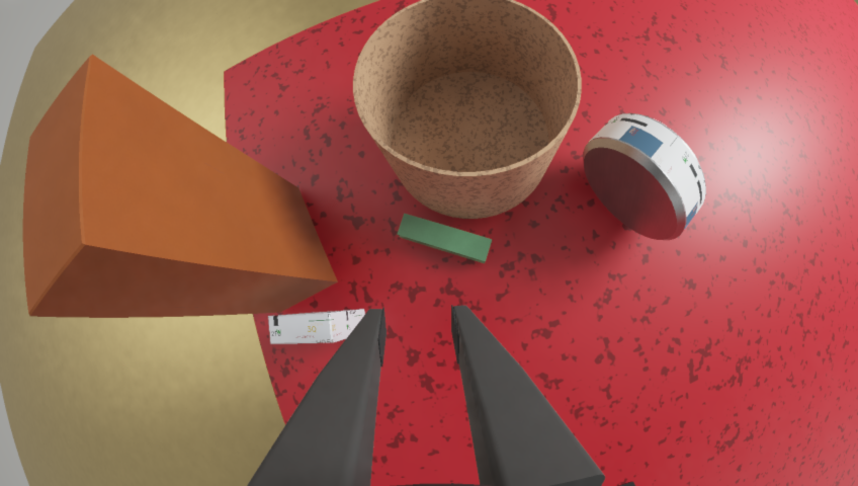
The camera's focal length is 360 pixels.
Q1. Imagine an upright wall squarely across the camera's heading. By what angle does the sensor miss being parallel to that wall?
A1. About 79°

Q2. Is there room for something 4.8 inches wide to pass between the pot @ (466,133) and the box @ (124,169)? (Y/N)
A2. N

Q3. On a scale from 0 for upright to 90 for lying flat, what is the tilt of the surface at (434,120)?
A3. About 90°

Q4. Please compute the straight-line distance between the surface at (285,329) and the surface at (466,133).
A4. About 7.3 inches

